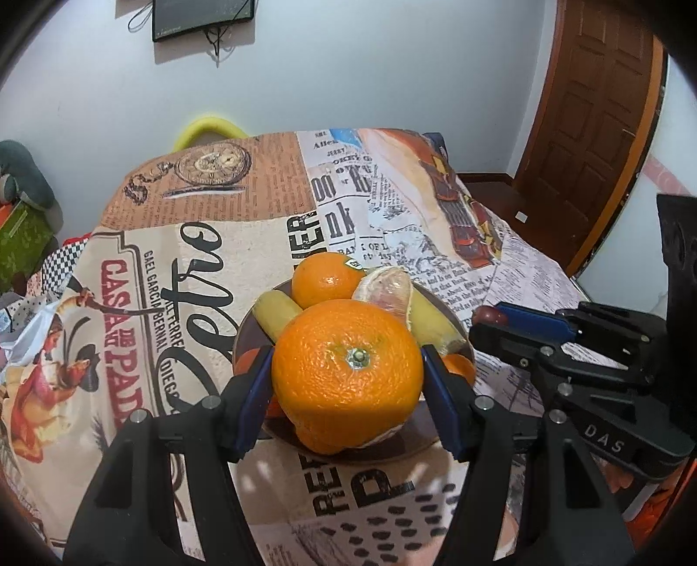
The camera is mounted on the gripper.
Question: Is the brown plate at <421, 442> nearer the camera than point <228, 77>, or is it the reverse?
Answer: brown plate at <421, 442>

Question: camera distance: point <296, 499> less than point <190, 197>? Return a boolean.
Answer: True

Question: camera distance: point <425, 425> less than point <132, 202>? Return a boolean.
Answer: True

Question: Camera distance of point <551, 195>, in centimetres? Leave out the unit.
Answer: 147.6

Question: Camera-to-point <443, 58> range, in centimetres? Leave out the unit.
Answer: 98.9

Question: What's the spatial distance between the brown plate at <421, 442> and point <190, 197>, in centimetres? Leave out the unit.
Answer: 39.0

